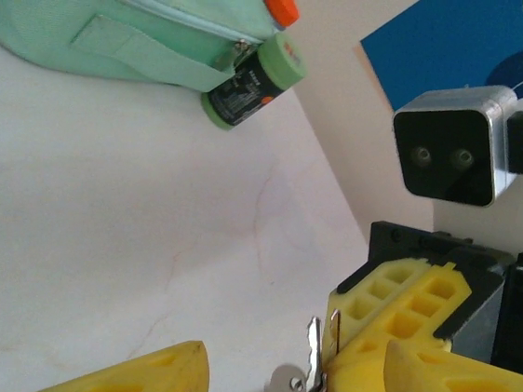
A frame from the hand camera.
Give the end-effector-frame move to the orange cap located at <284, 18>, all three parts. 0.013 m left, 0.094 m up, 0.414 m forward
